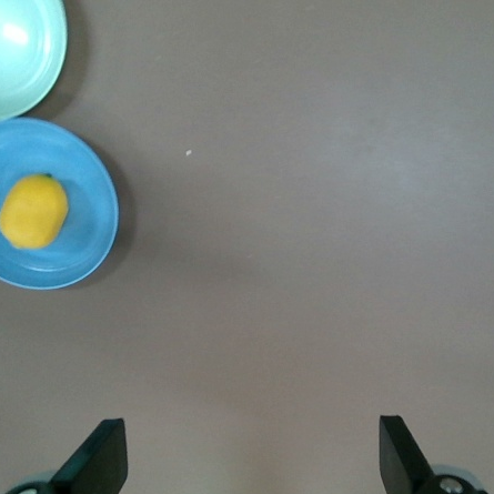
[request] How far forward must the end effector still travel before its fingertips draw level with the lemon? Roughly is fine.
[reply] Roughly 0.31m ahead of the tips.
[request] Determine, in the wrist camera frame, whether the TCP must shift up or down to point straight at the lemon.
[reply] Up, in the image.
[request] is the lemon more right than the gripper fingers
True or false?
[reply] false
